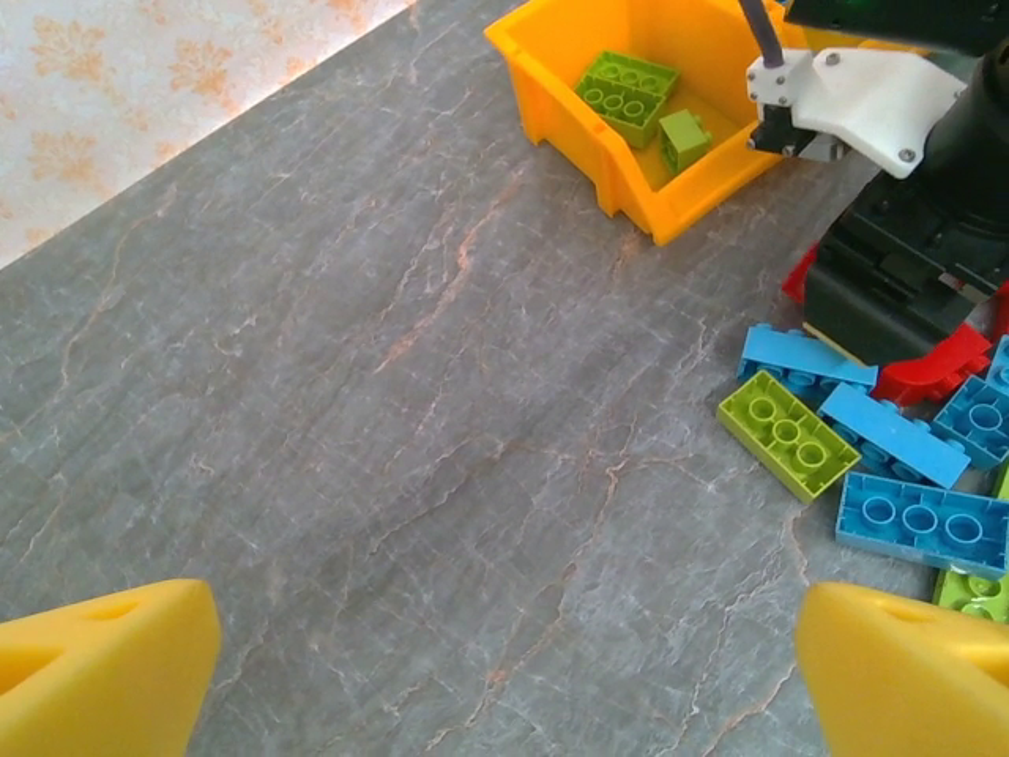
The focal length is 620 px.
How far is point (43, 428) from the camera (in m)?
0.463
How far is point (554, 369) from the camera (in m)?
0.382
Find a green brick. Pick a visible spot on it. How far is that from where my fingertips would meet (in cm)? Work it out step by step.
Where the fingertips would meet: at (504, 609), depth ≈ 9.4 cm
Green brick: at (762, 413), depth ≈ 32.9 cm
Ahead = object depth − fingertip depth = 32.9 − 9.4 = 23.5 cm
Right of the fingertips ≈ 14.0 cm
Down from the fingertips ≈ -1.7 cm
Distance = √(ahead² + right² + down²) = √(23.5² + 14.0² + (-1.7)²) = 27.4 cm
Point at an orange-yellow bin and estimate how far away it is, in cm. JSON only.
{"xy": [547, 40], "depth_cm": 42.4}
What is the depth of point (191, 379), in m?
0.448
